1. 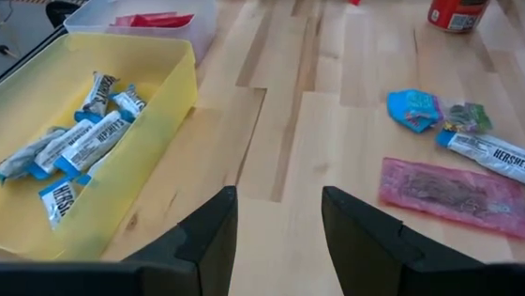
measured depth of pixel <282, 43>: 438 millimetres
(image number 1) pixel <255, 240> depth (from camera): 250 millimetres
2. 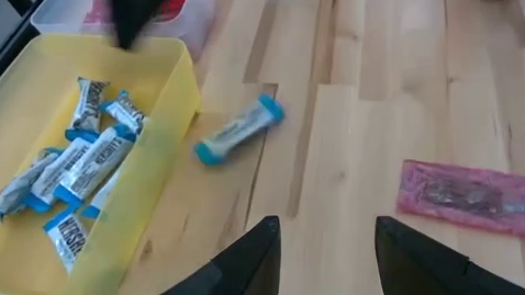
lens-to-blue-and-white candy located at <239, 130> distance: 358 millimetres
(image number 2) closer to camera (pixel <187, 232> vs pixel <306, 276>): pixel <306, 276>
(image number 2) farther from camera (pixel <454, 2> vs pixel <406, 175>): pixel <454, 2>
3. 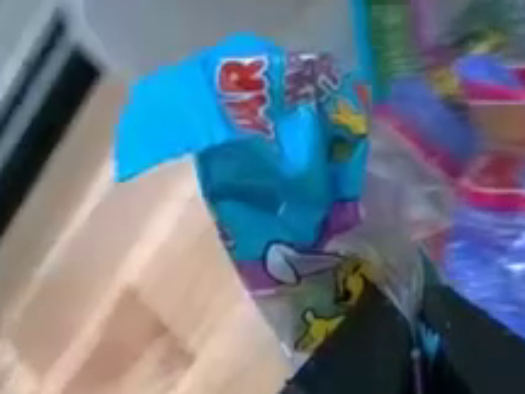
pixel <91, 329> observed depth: 285 millimetres
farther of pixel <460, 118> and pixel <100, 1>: pixel <100, 1>
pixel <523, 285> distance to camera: 133 millimetres
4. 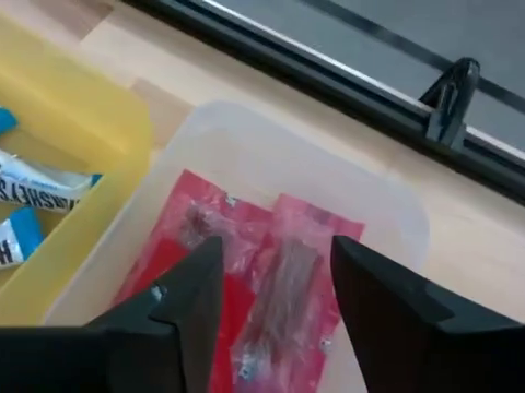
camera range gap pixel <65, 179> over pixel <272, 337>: 30 millimetres
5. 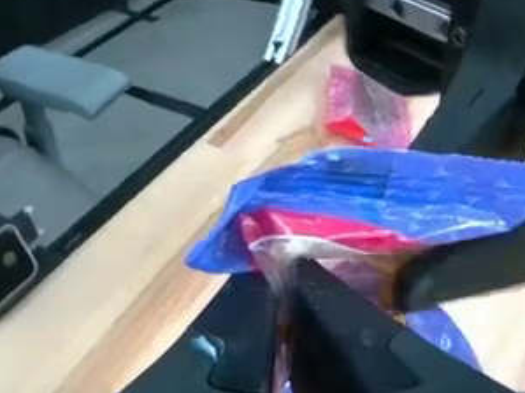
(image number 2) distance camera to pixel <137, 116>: 378 millimetres
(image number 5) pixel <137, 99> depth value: 2116 millimetres
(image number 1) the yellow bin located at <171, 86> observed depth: 301 millimetres
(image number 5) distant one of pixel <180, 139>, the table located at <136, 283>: pixel <180, 139>
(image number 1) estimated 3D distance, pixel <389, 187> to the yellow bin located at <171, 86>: 228 millimetres
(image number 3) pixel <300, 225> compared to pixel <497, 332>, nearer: pixel <497, 332>
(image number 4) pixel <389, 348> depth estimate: 75 millimetres
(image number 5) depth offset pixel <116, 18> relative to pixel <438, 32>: 2562 millimetres
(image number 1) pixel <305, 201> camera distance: 271 millimetres
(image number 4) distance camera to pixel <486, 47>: 1300 millimetres
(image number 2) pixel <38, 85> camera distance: 421 millimetres
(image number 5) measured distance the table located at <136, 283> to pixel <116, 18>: 2639 millimetres
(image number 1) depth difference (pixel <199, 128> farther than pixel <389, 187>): 66 millimetres
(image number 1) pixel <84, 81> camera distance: 402 millimetres
